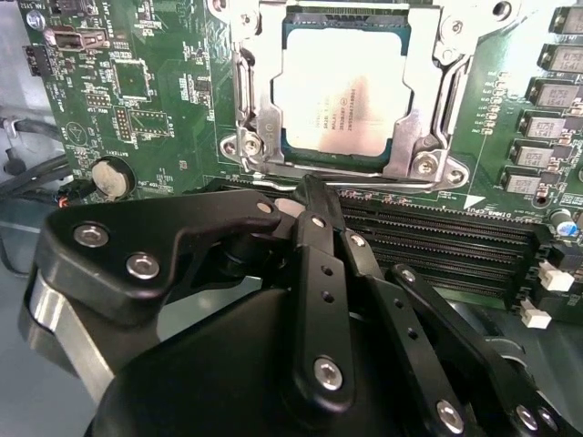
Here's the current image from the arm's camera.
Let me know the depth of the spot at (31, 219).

The camera is 226 millimeters from the spot at (31, 219).

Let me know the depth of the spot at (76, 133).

The camera is 183 millimeters from the spot at (76, 133).

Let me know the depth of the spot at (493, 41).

The camera is 116 millimeters from the spot at (493, 41).

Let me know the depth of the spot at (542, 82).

The camera is 114 millimeters from the spot at (542, 82).

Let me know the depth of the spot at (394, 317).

The camera is 87 millimeters from the spot at (394, 317).

